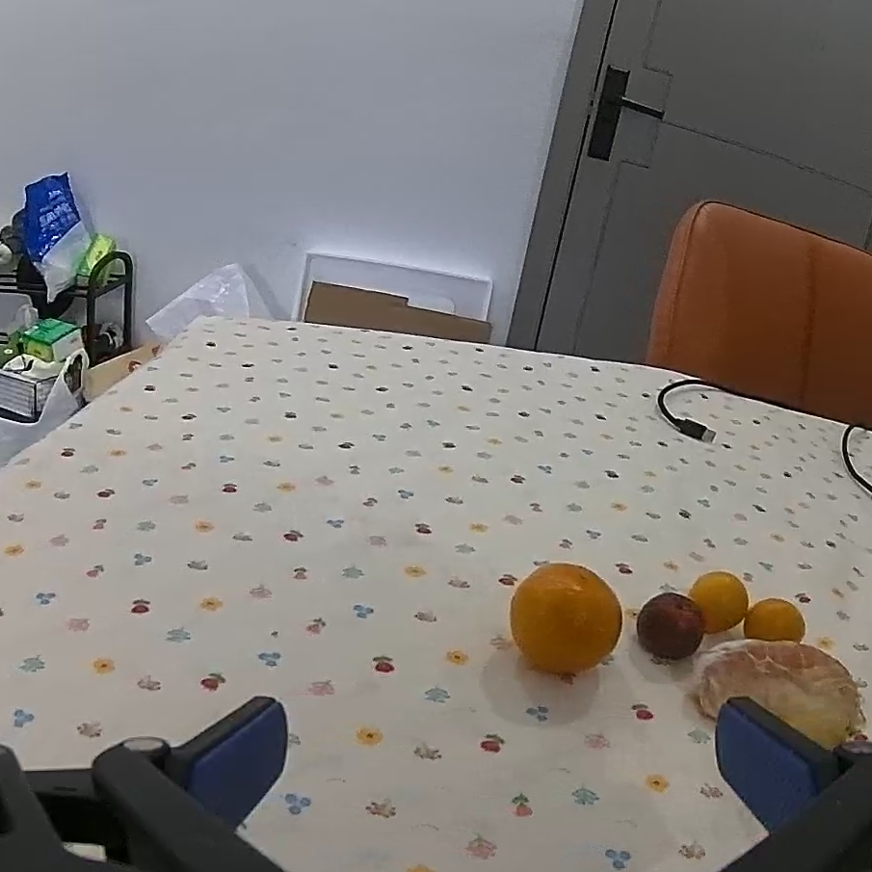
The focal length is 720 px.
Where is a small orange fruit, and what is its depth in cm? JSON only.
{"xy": [563, 616], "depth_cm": 23.1}
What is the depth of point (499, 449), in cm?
38.5
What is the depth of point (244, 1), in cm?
124.9
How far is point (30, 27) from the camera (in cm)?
118.9
